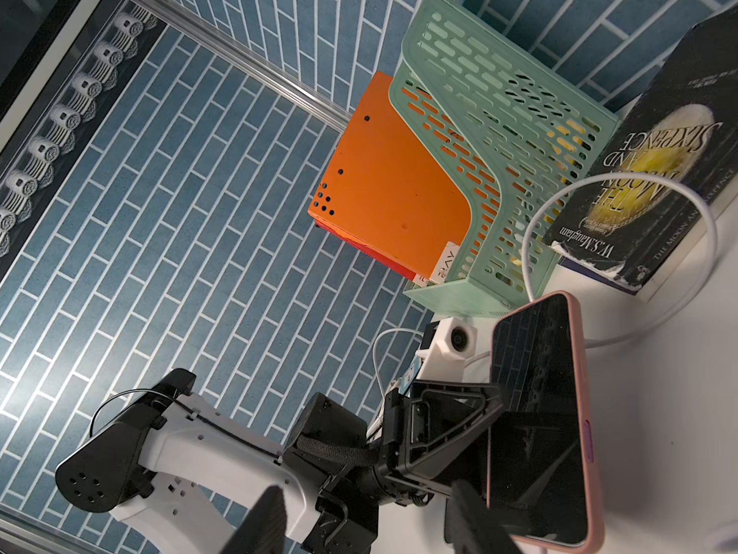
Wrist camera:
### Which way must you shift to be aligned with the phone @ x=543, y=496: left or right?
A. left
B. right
B.

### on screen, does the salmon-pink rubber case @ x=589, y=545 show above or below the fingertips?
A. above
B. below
B.

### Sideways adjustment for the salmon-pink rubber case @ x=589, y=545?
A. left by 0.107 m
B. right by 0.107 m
B.

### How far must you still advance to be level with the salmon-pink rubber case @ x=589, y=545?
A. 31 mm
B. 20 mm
A.

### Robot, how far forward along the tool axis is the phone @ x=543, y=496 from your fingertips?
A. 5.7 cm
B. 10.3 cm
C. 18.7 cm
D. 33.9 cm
A.

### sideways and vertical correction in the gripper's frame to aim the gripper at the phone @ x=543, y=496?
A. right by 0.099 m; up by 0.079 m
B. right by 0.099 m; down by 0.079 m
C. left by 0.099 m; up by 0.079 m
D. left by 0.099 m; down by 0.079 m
B.

